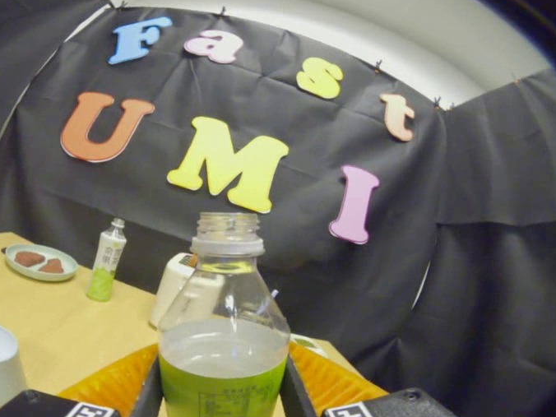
Input: Which is closer to where the photo was taken from, the surface at (67, 93) or the green label @ (223, 414)? Answer in a sentence.
Output: That would be the green label @ (223, 414).
Input: Find the distance between the orange ribbed coaster @ (328, 382) and the camera. (in mm) Tell me briefly.
Output: Roughly 92 mm.
Input: What's the depth of the surface at (280, 158) in this frame? (in mm) Tell me briefly.
Output: Estimated at 894 mm.
Input: Depth comparison between the surface at (390, 75) and the surface at (409, 278): which is farther? Answer in a sentence.
Output: The surface at (390, 75) is farther.
Input: In this picture, how far from the camera is the surface at (127, 325)? (in mm) Tell me briefly.
Output: Somewhere near 425 mm.
Input: Could you estimate how far the surface at (328, 372) is from the camera? (in mm) Answer in a sentence.
Output: The camera is 99 mm from the surface at (328, 372).
Input: Need depth of the surface at (72, 368) from the camera. (in mm) Answer in a sentence.
Output: The camera is 213 mm from the surface at (72, 368).
